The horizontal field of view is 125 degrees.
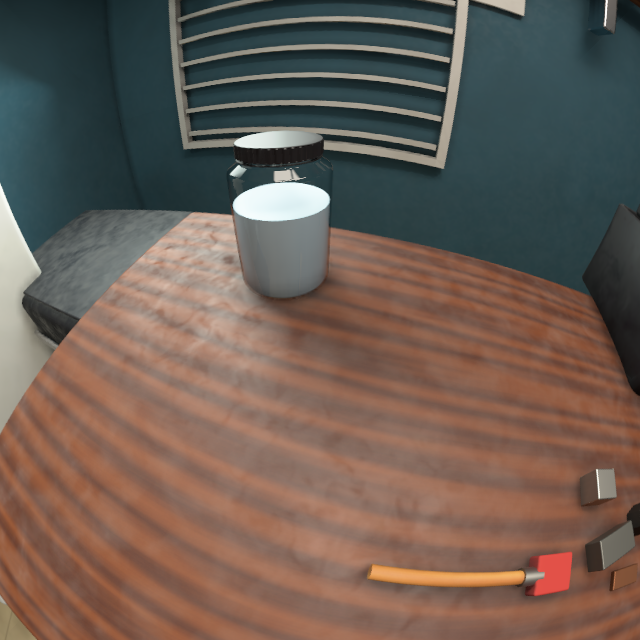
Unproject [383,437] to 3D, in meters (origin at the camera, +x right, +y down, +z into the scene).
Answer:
(0.068, 0.125, 0.292)

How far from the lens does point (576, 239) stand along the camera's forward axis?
108.0 cm

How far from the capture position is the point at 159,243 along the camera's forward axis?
55.0cm

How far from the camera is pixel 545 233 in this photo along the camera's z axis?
3.740 ft

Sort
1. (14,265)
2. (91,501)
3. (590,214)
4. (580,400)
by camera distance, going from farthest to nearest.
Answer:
(590,214)
(14,265)
(580,400)
(91,501)

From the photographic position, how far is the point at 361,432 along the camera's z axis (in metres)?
0.296

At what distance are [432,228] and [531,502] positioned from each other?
1354mm

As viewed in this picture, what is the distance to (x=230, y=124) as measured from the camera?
121.9cm

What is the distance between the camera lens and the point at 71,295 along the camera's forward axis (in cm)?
61.3

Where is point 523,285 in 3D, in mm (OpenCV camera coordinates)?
(401, -68, 482)

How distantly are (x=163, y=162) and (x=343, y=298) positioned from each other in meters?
1.705

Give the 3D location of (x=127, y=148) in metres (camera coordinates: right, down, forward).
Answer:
(-1.265, -1.127, 1.413)

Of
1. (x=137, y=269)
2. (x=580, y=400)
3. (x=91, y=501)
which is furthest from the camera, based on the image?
(x=137, y=269)

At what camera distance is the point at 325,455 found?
278 mm

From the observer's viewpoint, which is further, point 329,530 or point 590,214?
point 590,214

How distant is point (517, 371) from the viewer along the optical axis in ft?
1.138

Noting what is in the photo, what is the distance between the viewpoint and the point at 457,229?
1.314m

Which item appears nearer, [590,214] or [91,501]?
[91,501]

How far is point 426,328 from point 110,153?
202.1cm

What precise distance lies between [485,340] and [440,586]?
1.079 feet

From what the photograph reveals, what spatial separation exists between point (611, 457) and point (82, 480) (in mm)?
689

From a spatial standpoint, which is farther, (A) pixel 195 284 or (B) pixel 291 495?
(A) pixel 195 284

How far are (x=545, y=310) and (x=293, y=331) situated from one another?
458 mm
